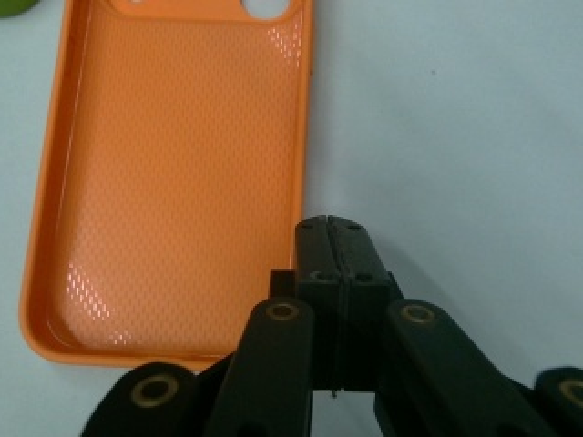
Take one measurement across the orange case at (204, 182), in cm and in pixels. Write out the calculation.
Actual span ≈ 7.7 cm
Opposite edges: (41, 172), (301, 189)
Span in the image = √((301 - 41)² + (189 - 172)²) = 261 px
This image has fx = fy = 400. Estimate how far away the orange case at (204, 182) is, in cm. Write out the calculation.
Distance from the camera = focal length × actual span / span in the image = 400 × 7.7 / 261 = 11.8 cm
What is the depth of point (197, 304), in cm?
11.5
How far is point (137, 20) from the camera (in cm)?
13.1
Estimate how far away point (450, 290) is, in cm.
11.5
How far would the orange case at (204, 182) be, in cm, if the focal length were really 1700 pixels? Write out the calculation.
Distance from the camera = focal length × actual span / span in the image = 1700 × 7.7 / 261 = 50.2 cm
